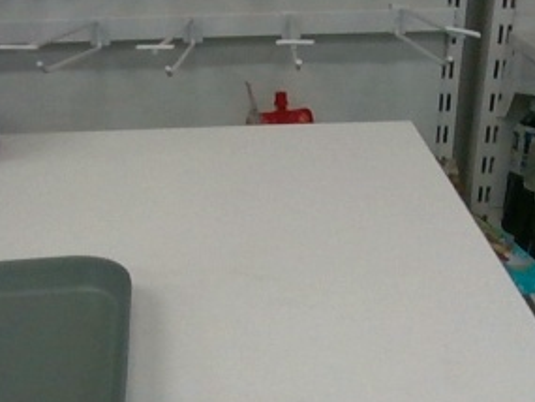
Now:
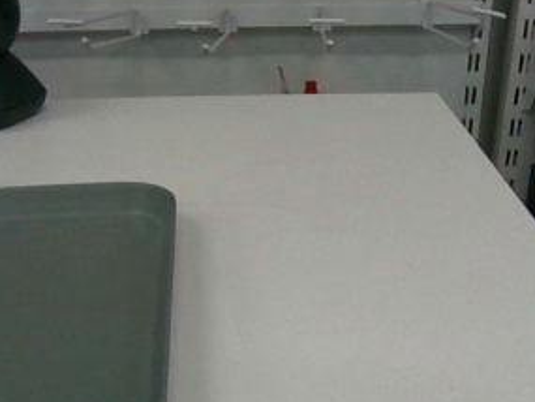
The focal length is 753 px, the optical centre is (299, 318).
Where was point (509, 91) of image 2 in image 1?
[484, 96]
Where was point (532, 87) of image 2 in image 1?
[507, 94]
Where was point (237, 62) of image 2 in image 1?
[203, 73]
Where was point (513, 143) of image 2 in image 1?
[489, 150]
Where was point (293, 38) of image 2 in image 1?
[261, 47]
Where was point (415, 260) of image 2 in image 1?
[389, 340]
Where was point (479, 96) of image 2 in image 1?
[454, 103]
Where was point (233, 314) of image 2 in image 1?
out of view
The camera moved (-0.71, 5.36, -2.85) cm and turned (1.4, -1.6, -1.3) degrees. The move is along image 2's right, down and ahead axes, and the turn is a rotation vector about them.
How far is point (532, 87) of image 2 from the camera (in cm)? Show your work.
Same point in image 1: (507, 94)
Lens distortion: small
Without the rotation = (507, 94) rotated by (-1.4, 1.6, 1.3) degrees = (533, 117)
Parallax in y = 117 - 87 = 30 px
Pixels from centre = 117 - 318 = -201 px
Depth = (focal length * move down - pixels from centre * move ahead) / parallax = (753 * 5.36 - (-201) * (-2.85)) / 30 = (4036.08 - 572.85) / 30 = 3463.23 / 30 = 115.4 cm
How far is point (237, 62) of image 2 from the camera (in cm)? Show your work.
Same point in image 1: (203, 73)
Lens distortion: small
Without the rotation = (203, 73) rotated by (-1.4, 1.6, 1.3) degrees = (230, 92)
Parallax in y = 92 - 62 = 30 px
Pixels from centre = 92 - 318 = -226 px
Depth = (focal length * move down - pixels from centre * move ahead) / parallax = (753 * 5.36 - (-226) * (-2.85)) / 30 = (4036.08 - 644.1) / 30 = 3391.98 / 30 = 113.1 cm
